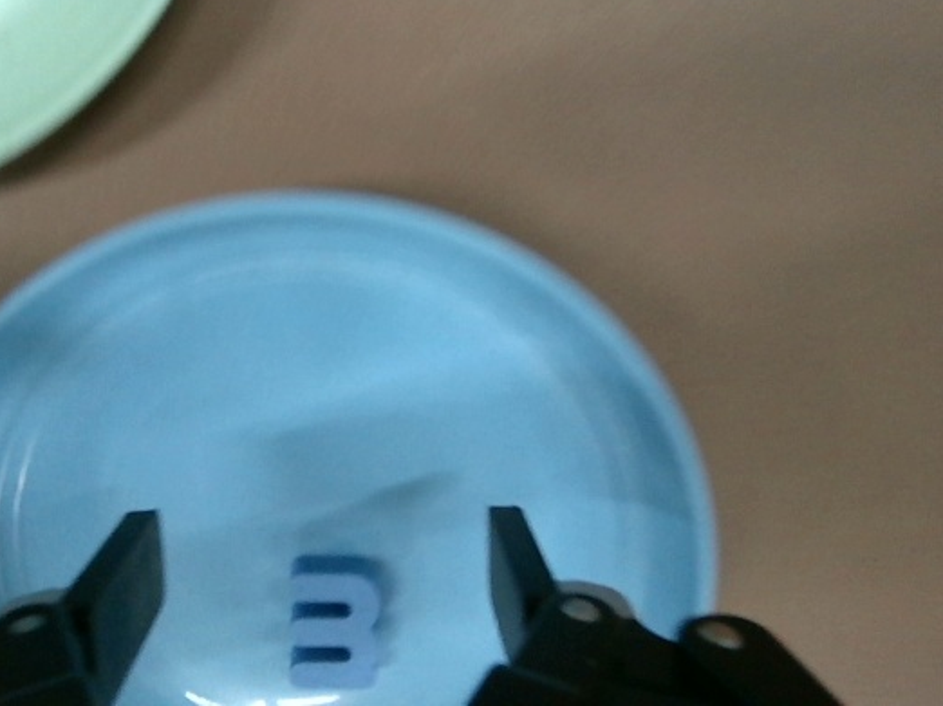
<question>How much should the claw move across and up or down to aim at the blue plate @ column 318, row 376 in inches? Digits only. Use signs: + is left and up.</question>
<answer>0.1, 1.3</answer>
<question>tcp to the blue plate along the approach axis, how far
In inches, please. Digits only.</question>
<answer>0.4</answer>
